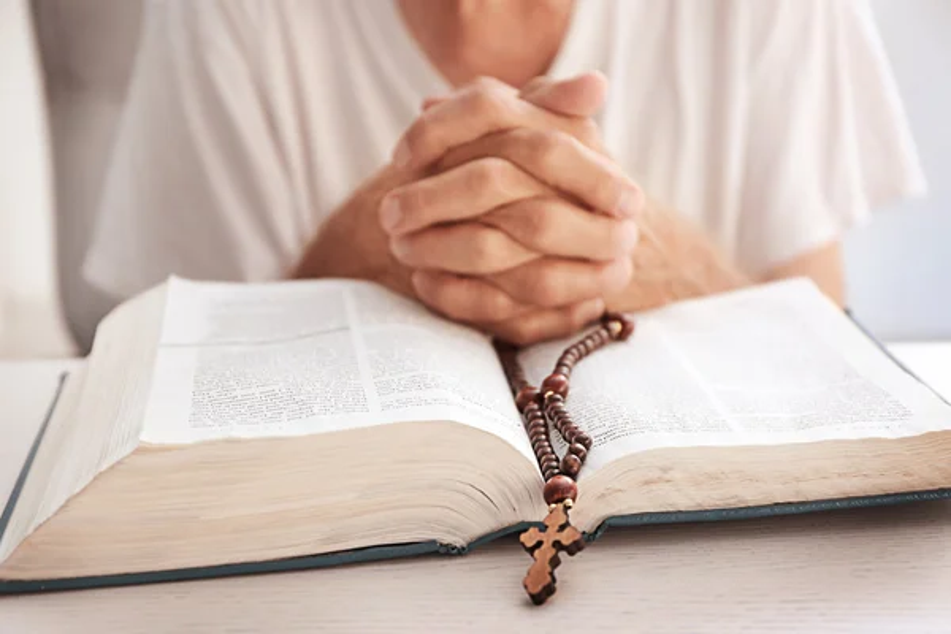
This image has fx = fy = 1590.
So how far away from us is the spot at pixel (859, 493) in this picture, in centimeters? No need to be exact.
65 cm
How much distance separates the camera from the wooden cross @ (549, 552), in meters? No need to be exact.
0.62 m
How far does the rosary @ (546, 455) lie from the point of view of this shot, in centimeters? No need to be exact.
65 cm
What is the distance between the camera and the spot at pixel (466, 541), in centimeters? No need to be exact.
64 cm
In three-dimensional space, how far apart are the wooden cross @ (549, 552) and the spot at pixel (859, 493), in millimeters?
133 mm
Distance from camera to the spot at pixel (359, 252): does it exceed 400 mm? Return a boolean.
True
